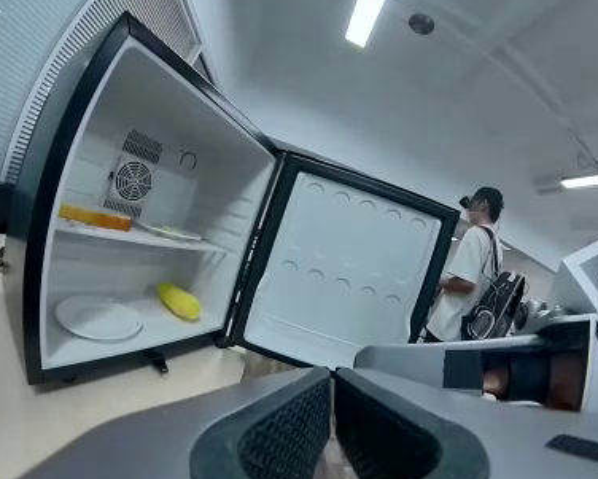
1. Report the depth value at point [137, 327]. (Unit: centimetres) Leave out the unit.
37.6
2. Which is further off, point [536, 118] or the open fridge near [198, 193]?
point [536, 118]
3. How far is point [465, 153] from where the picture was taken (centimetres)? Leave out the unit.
276.9
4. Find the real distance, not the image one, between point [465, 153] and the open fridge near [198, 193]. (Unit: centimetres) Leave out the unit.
351.1
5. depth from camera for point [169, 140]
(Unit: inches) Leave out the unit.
20.1
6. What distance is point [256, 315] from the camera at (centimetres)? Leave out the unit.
49.0
